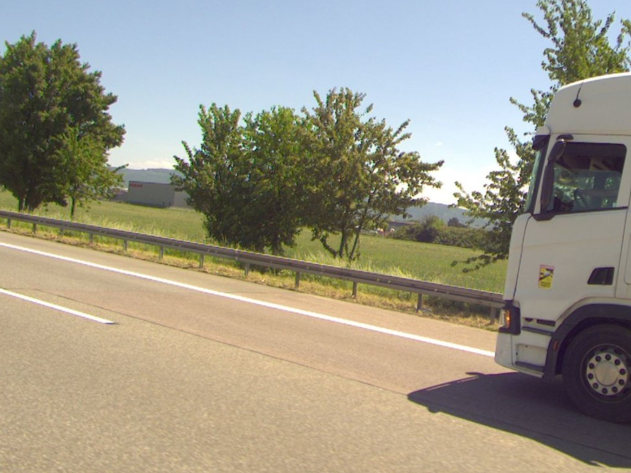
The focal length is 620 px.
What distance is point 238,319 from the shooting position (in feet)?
34.1

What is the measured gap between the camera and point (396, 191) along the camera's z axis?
2393cm

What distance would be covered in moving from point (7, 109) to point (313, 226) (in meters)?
22.0

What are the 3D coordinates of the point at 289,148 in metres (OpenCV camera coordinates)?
(-0.94, -3.32, 24.96)

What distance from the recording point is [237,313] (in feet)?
36.5

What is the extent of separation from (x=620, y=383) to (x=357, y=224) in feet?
53.7

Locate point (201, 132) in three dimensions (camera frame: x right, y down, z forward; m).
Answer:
(-4.64, -4.20, 27.27)

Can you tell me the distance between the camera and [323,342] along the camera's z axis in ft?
29.6

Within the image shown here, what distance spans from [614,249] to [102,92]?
36.4 meters

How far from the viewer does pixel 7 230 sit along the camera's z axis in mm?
27455

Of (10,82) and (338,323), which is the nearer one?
(338,323)

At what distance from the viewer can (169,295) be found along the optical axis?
494 inches

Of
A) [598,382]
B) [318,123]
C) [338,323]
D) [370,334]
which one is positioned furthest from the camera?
[318,123]

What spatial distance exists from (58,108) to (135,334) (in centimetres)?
3137

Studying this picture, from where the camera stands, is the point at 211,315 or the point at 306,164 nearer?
the point at 211,315

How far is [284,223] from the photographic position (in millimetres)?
24758

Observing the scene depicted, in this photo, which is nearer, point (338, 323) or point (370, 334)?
point (370, 334)

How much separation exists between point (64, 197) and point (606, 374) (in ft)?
109

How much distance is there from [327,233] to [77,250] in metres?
9.30

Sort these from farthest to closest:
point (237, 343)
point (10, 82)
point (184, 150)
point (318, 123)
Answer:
1. point (10, 82)
2. point (184, 150)
3. point (318, 123)
4. point (237, 343)

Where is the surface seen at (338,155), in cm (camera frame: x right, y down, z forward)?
(85, -272, 2179)

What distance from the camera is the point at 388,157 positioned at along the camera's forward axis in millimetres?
23702

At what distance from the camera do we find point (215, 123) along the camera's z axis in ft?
92.4
